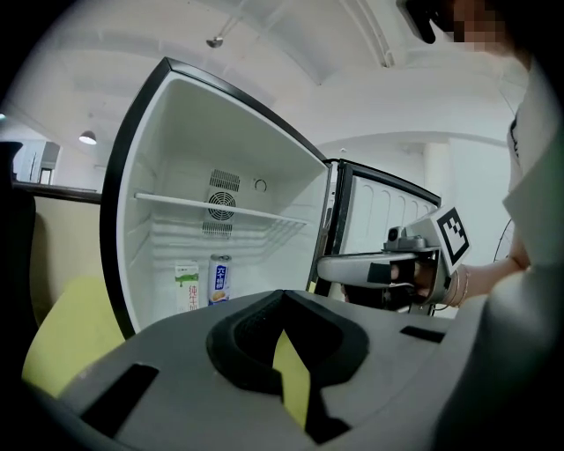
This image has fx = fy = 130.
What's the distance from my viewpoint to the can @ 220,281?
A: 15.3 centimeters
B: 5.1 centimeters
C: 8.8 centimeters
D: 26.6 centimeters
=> D
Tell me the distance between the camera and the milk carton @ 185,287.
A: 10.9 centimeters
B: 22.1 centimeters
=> B
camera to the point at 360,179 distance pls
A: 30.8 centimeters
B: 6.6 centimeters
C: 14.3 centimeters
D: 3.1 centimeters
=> A
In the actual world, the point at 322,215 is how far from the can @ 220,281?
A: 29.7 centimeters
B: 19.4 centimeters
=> A
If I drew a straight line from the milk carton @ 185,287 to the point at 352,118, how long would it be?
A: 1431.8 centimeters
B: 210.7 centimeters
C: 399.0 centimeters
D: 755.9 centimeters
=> B
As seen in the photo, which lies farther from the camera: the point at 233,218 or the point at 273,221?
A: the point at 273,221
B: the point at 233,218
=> A
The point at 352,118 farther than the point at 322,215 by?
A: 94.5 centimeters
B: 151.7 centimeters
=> A
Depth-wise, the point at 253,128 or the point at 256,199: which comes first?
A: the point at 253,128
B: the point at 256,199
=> A
